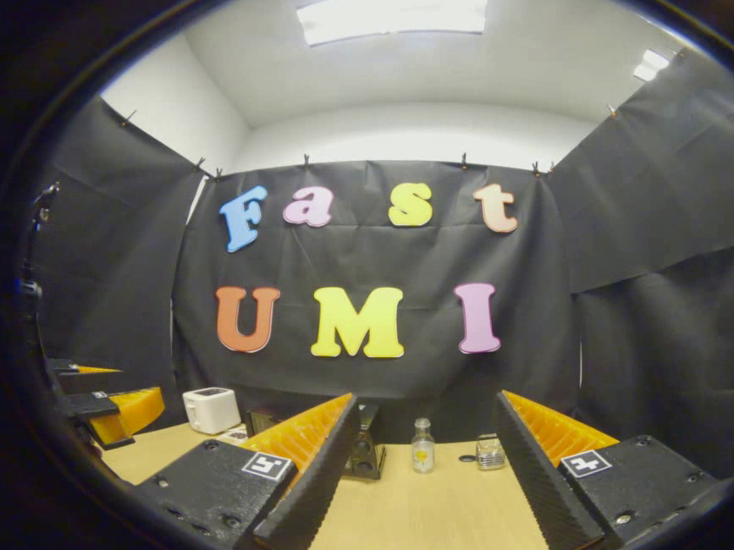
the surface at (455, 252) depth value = 102.6 cm.
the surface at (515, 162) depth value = 115.8 cm.
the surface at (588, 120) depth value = 155.1 cm.
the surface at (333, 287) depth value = 107.2 cm.
